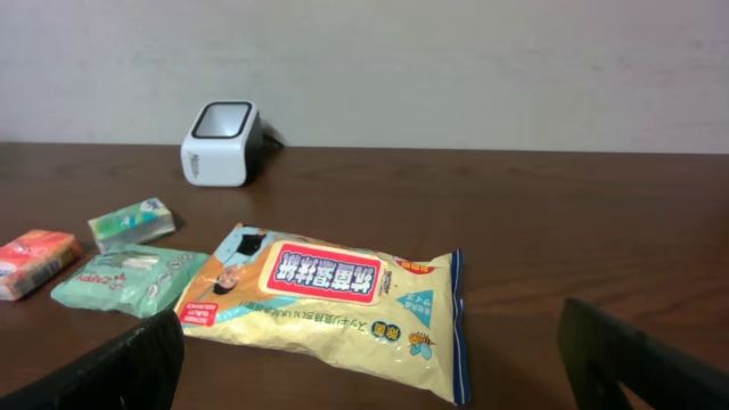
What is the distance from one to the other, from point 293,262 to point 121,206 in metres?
0.31

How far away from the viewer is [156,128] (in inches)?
24.79

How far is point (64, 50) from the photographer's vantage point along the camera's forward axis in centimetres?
57.6

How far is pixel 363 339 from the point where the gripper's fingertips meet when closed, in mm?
158

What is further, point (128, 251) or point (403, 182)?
point (403, 182)

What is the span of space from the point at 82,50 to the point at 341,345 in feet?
2.07

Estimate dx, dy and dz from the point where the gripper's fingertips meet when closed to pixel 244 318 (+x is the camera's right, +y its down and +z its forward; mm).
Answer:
(-82, 46, 165)

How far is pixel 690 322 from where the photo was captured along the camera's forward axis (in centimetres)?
29.6

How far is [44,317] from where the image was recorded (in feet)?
1.03

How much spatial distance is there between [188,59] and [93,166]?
22.3 cm

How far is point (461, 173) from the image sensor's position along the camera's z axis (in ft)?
1.73

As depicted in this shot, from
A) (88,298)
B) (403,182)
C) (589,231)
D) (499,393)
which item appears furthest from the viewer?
(403,182)

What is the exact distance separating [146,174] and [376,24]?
39.9 centimetres

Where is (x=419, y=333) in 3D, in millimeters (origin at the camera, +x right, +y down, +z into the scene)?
(39, 86, 245)

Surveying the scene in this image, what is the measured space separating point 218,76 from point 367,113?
0.787 feet

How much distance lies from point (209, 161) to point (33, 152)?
39.2 cm

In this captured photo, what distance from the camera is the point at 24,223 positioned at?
438 millimetres

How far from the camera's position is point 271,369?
26.9 cm

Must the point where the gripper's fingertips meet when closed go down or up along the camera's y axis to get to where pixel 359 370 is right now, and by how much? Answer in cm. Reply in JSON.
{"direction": "down", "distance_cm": 7.8}

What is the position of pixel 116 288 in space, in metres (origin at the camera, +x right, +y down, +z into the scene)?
(-0.202, 0.070, 0.302)

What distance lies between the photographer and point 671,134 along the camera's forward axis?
1.824ft

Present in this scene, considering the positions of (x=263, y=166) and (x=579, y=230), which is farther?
(x=263, y=166)

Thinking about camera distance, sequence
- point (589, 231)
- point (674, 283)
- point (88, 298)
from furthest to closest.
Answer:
point (589, 231) > point (674, 283) > point (88, 298)

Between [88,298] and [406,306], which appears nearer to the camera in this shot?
[406,306]

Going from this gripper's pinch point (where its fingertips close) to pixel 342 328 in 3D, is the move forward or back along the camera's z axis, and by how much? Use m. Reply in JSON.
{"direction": "forward", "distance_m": 0.154}

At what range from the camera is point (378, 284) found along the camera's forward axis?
0.27 metres

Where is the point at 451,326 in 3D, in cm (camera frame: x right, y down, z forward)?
(6.3, 8.6, 25.7)
